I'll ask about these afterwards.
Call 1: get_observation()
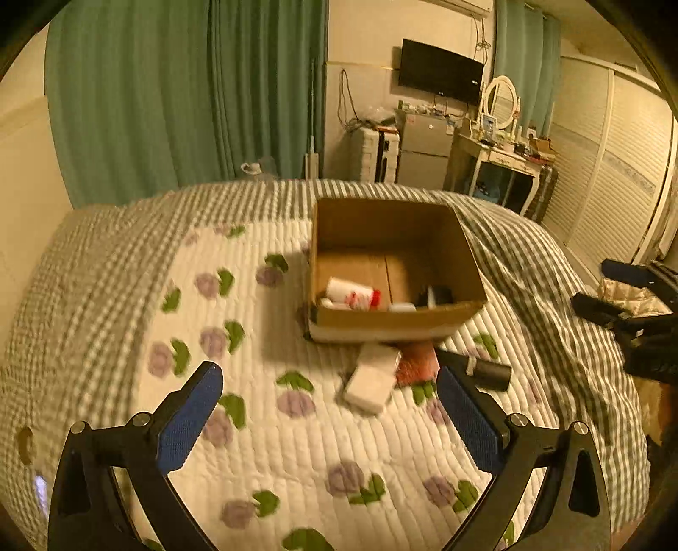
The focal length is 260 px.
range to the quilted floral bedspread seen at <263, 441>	24 cm
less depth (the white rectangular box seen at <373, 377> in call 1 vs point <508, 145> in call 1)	the white rectangular box seen at <373, 377> in call 1
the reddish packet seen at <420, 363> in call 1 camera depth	32 cm
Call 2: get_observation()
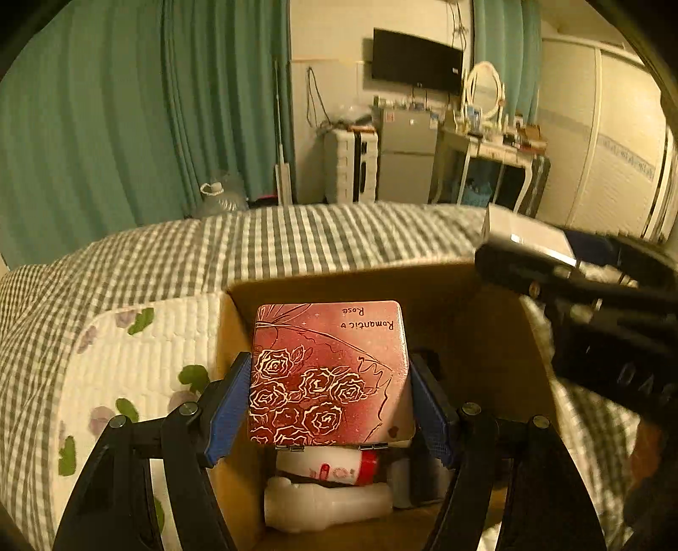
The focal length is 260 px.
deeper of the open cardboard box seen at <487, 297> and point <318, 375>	the open cardboard box seen at <487, 297>
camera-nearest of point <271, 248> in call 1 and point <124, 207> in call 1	point <271, 248> in call 1
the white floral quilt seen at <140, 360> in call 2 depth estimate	22 cm
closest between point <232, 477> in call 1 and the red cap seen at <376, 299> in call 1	point <232, 477> in call 1
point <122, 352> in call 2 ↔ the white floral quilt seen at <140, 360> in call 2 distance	3 cm
